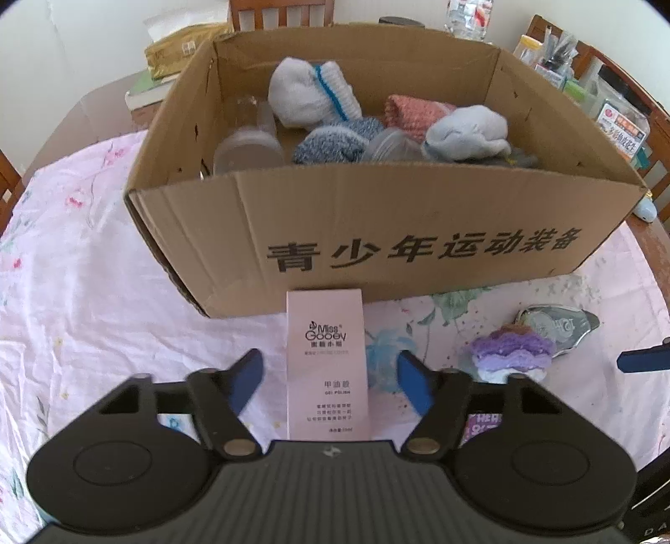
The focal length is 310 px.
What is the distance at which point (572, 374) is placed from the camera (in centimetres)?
16.3

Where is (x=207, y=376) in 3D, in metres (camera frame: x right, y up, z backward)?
(-0.040, -0.031, -0.092)

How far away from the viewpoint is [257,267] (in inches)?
5.51

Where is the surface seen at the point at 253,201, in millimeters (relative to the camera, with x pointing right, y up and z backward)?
(-27, 27, -103)

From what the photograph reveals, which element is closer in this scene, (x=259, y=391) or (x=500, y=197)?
(x=500, y=197)

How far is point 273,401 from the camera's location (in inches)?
6.20

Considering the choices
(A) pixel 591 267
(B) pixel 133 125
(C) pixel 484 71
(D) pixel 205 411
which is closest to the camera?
(D) pixel 205 411

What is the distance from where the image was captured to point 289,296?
15.7cm

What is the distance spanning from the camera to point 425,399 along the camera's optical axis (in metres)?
0.10

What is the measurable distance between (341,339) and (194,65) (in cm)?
20.3

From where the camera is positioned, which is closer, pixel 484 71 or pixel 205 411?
pixel 205 411

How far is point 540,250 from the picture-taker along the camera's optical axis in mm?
162

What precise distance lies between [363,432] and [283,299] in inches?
3.24

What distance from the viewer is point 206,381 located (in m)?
0.09

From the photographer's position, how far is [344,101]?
0.24m

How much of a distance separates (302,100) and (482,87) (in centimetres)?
20.1

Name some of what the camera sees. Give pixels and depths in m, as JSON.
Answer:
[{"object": "box", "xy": [377, 234], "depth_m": 0.130}, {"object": "pink carton", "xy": [328, 368], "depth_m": 0.140}]

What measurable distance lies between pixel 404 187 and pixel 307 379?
0.09m
